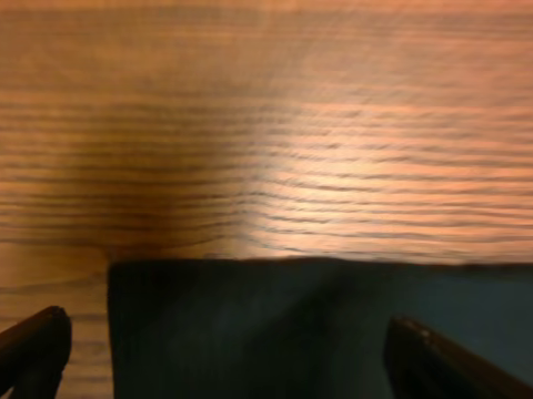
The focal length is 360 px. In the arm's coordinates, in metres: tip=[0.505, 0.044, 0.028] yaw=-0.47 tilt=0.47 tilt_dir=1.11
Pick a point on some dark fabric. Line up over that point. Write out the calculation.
Dark fabric: pixel (258, 328)
Going straight down, the gripper lands at: (229, 293)
Offset right in the image ≈ 0.010 m
Offset up in the image ≈ -0.014 m
Image right, in the arm's axes = (cos(yaw), sin(yaw)) = (cos(-0.47), sin(-0.47)) = (0.892, -0.453)
Image up, in the arm's axes = (-sin(yaw), cos(yaw)) = (0.453, 0.892)
Move = offset right × image right + offset up × image up = 0.010 × (0.892, -0.453) + (-0.014) × (0.453, 0.892) = (0.003, -0.017) m
Goal = tip + move = (0.505, 0.044) + (0.003, -0.017) = (0.508, 0.027) m
Length of the move = √(0.003² + (-0.017)²) = 0.017 m
Lined up to begin with (within 0.02 m)? 0.017 < 0.02, so yes
